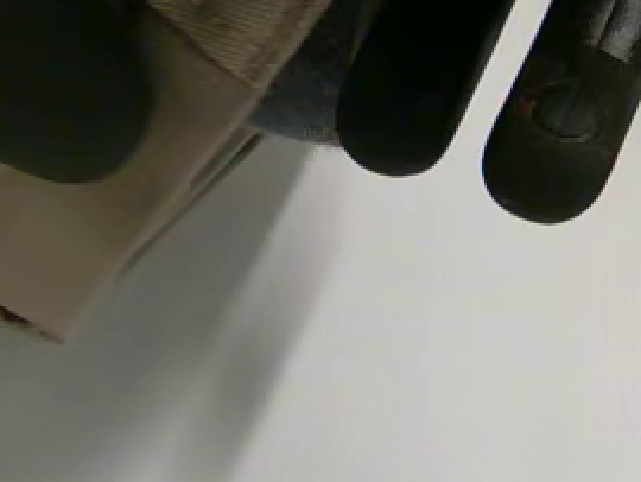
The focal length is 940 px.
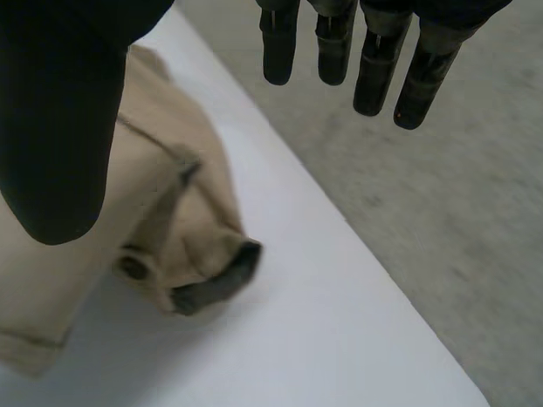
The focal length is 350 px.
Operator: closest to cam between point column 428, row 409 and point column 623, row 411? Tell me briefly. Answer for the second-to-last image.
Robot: It's point column 428, row 409.
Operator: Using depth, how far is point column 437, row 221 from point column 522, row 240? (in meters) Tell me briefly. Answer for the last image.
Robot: Best guess: 0.135 m.
